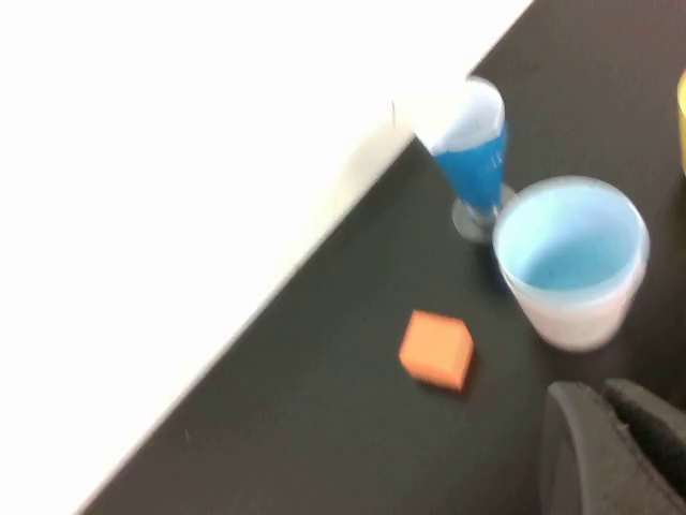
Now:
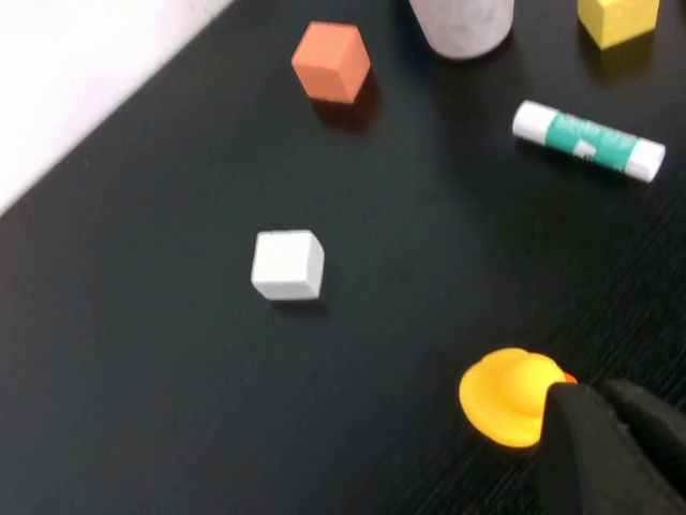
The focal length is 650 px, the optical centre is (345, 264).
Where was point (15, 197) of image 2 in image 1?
[118, 467]
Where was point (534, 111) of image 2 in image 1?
hidden
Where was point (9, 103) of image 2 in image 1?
[117, 393]
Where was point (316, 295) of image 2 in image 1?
out of view
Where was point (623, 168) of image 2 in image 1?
out of view
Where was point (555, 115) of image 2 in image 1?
out of view
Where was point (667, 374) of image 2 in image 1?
out of view
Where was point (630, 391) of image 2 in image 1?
on the gripper
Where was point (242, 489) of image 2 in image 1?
out of view
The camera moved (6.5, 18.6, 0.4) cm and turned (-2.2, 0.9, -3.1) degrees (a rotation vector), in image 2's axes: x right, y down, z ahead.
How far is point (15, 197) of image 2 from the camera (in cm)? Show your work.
In image 1: (118, 467)
Lens distortion: small
With the camera's turn undone = (118, 467) rotated by (2.2, -0.9, 3.1) degrees = (99, 428)
Shift in y = 428 − 197 = 231 px
Pixels from centre = 428 − 264 = 164 px
Depth = (focal length × move down − pixels from centre × move ahead) ÷ shift = (650 × 18.6 − 164 × 0.4) ÷ 231 = (12090 − 65.6) ÷ 231 = 12024.4 ÷ 231 = 52.1 cm
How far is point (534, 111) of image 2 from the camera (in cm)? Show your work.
In image 1: hidden, so can't triangulate
Depth ≈ 39.7 cm
